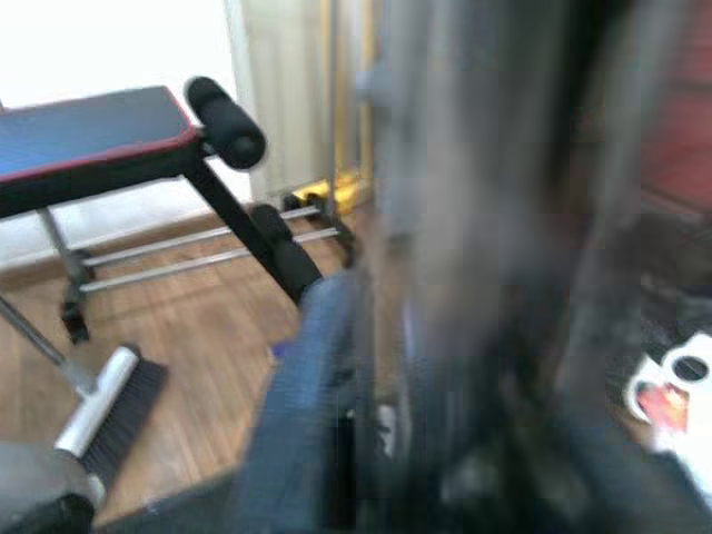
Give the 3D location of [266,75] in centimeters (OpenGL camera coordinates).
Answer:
(-23.8, 49.4, -119.6)

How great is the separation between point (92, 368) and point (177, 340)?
0.562ft

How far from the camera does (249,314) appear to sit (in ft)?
3.512

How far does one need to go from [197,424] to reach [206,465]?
88 millimetres

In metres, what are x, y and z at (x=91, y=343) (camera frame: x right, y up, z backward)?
(-0.583, -0.180, -0.992)

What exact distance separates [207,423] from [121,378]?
219 millimetres

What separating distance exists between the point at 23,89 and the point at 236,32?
1.532 feet

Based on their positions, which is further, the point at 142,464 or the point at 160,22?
the point at 160,22

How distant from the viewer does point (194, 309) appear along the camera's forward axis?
1.087 metres

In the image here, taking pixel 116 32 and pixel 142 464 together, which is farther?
pixel 116 32

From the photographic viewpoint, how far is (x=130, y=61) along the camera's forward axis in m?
1.026

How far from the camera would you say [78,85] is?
3.274 ft

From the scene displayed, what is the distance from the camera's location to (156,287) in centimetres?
115.9

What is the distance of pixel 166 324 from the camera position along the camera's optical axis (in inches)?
41.02

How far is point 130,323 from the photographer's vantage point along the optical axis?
104.6 cm

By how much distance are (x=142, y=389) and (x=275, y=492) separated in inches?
37.26

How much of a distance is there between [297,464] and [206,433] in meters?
0.830

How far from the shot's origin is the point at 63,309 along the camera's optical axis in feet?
3.312

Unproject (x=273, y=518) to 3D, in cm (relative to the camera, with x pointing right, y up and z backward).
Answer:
(-1.2, -3.8, -6.6)

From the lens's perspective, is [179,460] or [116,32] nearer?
[179,460]

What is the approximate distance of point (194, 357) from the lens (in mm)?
956
